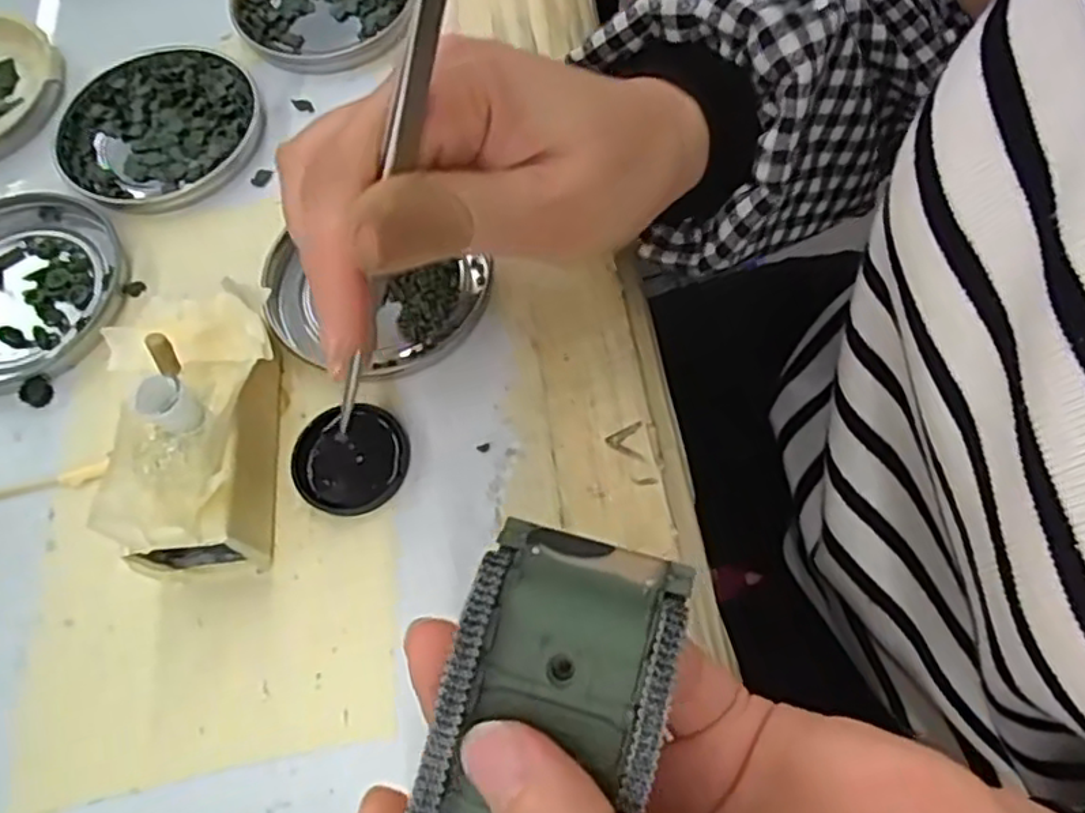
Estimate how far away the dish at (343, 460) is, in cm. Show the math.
Edges: (290, 458), (410, 458)
Actual size ≈ 3.9 cm
Size in the image = 410 − 290 = 120 px
Focal length ≈ 780 px
Distance from the camera = focal length × actual size ÷ size in the image = 780 × 3.9 ÷ 120 = 25.4 cm
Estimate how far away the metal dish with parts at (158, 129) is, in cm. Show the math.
Edges: (57, 127), (263, 127)
Actual size ≈ 8.3 cm
Size in the image = 263 − 57 = 206 px
Distance from the camera = focal length × actual size ÷ size in the image = 780 × 8.3 ÷ 206 = 31.4 cm
